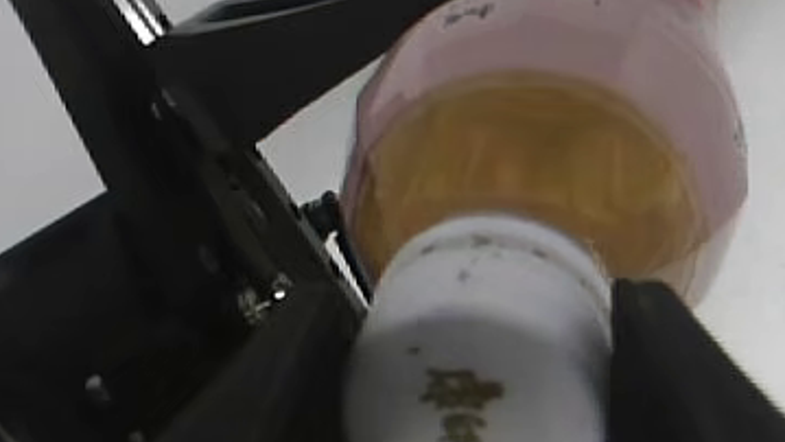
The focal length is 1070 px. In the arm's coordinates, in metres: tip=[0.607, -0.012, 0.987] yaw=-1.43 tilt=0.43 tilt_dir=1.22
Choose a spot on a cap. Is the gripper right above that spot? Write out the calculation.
Cap: at (477, 403)
Spot straight below the gripper: (482, 358)
Offset right in the image ≈ 0.003 m
Offset up in the image ≈ 0.000 m
Image right, in the arm's axes = (cos(yaw), sin(yaw)) = (cos(-1.43), sin(-1.43)) = (0.140, -0.990)
Image up, in the arm's axes = (-sin(yaw), cos(yaw)) = (0.990, 0.140)
Move = offset right · image right + offset up · image up = 0.003 · (0.140, -0.990) + 0.000 · (0.990, 0.140) = (0.000, -0.003) m
New position = tip + move = (0.607, -0.012) + (0.000, -0.003) = (0.607, -0.015) m
Length of the move = √(0.000² + (-0.003)²) = 0.003 m
Lined up (within 0.02 m)? 0.003 < 0.02, so yes
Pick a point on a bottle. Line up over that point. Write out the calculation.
Bottle: at (554, 117)
Spot straight below the gripper: (482, 358)
Offset right in the image ≈ -0.001 m
Offset up in the image ≈ 0.022 m
Image right, in the arm's axes = (cos(yaw), sin(yaw)) = (cos(-1.43), sin(-1.43)) = (0.140, -0.990)
Image up, in the arm's axes = (-sin(yaw), cos(yaw)) = (0.990, 0.140)
Move = offset right · image right + offset up · image up = -0.001 · (0.140, -0.990) + 0.022 · (0.990, 0.140) = (0.022, 0.004) m
New position = tip + move = (0.607, -0.012) + (0.022, 0.004) = (0.629, -0.008) m
Length of the move = √(0.022² + 0.004²) = 0.022 m
Already lined up (within 0.02 m)? 0.022 ≥ 0.02, so no
